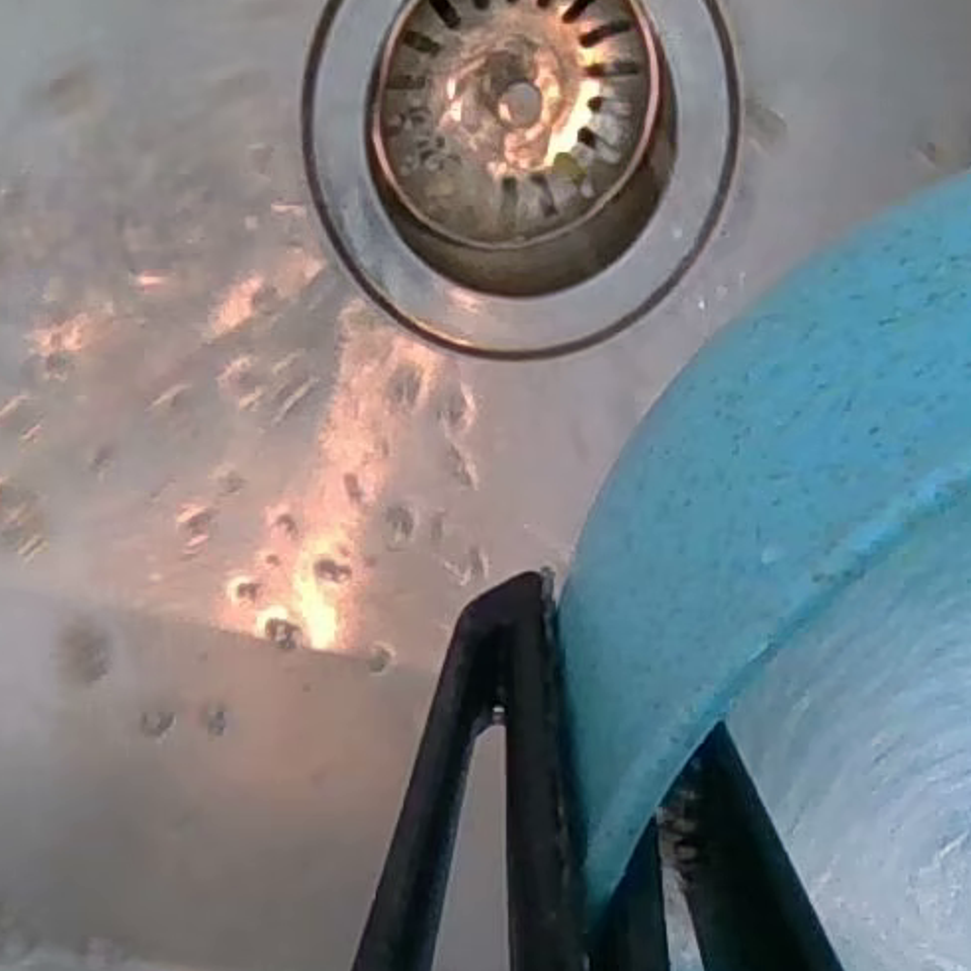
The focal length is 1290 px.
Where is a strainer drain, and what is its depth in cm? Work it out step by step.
Position in the image: (521, 147)
Opposite edges: (374, 123), (659, 123)
Size in the image = 659 - 374 = 285 px
Real size ~ 7.5 cm
Depth = focal length * real size / size in the image = 1290 * 7.5 / 285 = 33.9 cm
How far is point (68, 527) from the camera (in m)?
0.340
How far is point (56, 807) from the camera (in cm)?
36.7
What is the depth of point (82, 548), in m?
0.343
